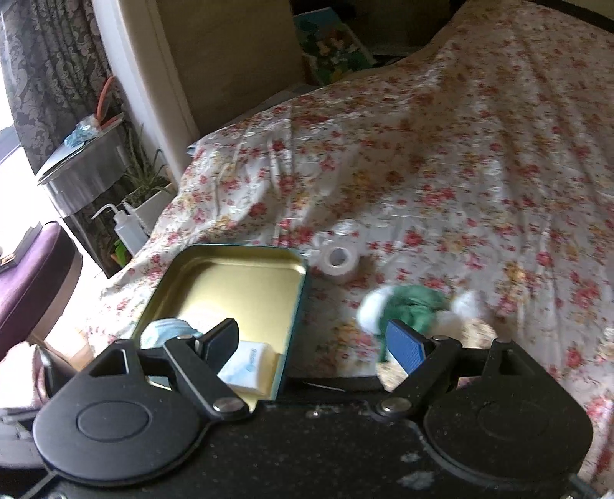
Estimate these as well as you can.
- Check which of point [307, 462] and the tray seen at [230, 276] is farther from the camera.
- Probably the tray seen at [230, 276].
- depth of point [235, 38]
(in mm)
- 462 mm from the camera.
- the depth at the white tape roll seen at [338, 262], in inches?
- Roughly 13.4 in.
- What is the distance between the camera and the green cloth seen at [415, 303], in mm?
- About 251 mm.
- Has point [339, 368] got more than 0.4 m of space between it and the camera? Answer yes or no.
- No
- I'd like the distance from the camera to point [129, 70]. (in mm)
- Maybe 437 mm.
